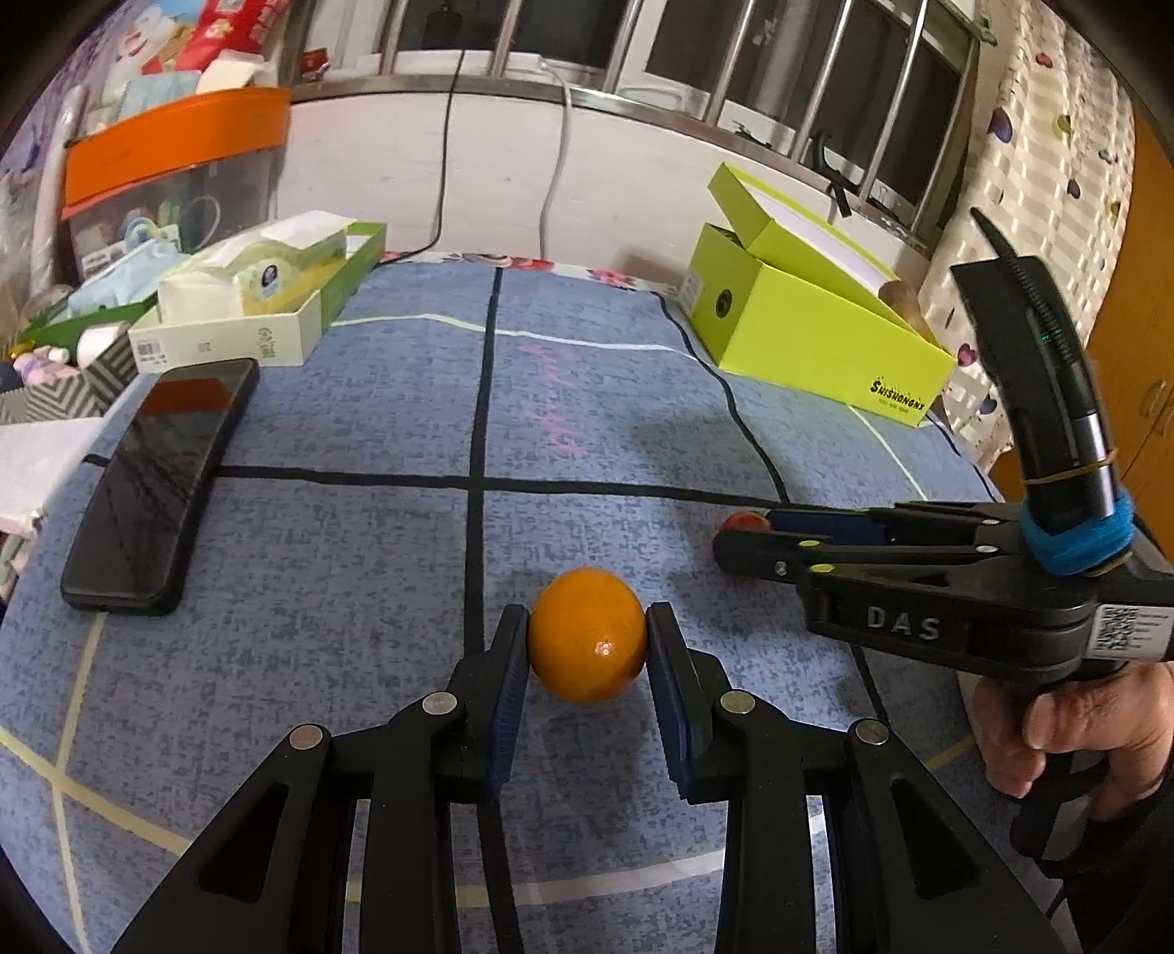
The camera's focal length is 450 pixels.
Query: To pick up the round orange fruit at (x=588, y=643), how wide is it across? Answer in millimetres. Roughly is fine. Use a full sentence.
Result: The real width of the round orange fruit at (x=588, y=643) is roughly 29 mm.
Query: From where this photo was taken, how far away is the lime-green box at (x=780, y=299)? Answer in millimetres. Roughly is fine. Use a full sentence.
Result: Seen from the camera, the lime-green box at (x=780, y=299) lies at a depth of 297 mm.
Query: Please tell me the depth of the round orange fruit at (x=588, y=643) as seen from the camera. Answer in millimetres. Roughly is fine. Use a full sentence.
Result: The camera depth at the round orange fruit at (x=588, y=643) is 101 mm.
